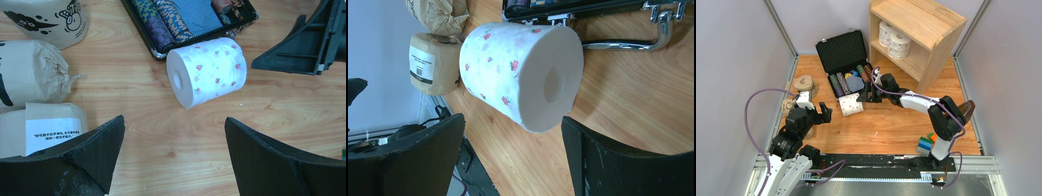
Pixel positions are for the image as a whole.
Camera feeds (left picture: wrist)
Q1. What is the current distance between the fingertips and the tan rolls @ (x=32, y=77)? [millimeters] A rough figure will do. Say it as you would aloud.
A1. two hundred six millimetres

